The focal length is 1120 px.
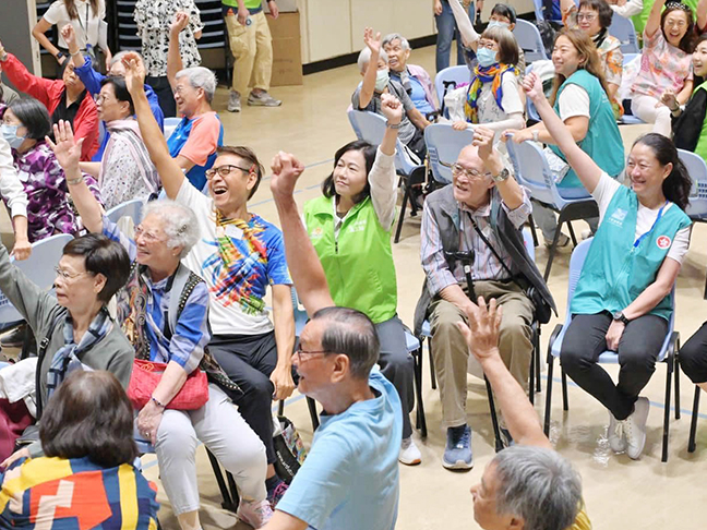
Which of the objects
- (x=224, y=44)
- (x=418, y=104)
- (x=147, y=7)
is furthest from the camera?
(x=224, y=44)

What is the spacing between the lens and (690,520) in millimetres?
4209

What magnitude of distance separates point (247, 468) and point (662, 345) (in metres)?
1.79

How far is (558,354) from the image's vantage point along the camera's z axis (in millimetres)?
4621

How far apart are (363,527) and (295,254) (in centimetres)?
116

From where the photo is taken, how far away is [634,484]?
4.49 meters

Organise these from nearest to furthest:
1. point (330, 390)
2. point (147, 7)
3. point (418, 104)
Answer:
point (330, 390), point (418, 104), point (147, 7)

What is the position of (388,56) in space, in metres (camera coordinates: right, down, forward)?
(0.24, -1.41, 7.52)

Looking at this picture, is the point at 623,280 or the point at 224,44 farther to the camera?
the point at 224,44

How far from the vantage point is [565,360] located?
15.1ft

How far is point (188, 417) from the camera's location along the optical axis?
3941mm

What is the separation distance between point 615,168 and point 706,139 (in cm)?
56

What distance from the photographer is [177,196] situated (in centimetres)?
467

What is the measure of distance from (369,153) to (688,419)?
1.89m

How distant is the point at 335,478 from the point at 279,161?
3.69 ft

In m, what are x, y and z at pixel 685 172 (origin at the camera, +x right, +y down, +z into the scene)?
(1.47, -0.41, 4.90)

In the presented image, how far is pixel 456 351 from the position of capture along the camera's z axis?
466 cm

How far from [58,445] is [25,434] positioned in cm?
95

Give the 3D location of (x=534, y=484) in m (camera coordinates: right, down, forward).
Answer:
(0.40, 0.49, 2.48)

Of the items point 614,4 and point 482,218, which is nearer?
point 482,218

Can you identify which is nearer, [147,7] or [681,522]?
[681,522]

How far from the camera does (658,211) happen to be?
4783mm

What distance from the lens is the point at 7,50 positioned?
9.49 metres
